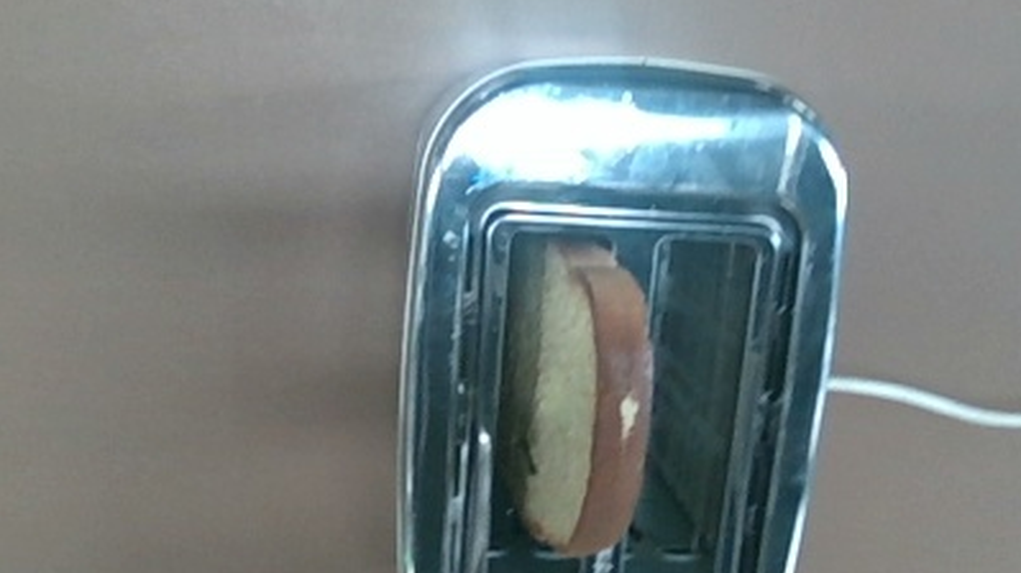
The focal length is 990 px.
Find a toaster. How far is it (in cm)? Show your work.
Position in the image: (464, 213)
Endpoints: (403, 373), (823, 407)
Apparent size = sqrt((823 - 403)**2 + (407 - 373)**2) = 421 px
True size ~ 15.7 cm
Distance from the camera = focal length * true size / apparent size = 990 * 15.7 / 421 = 36.9 cm
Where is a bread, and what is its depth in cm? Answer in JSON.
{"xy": [574, 395], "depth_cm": 33.2}
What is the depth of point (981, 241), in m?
0.541
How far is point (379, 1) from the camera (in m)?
0.498
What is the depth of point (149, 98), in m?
0.503
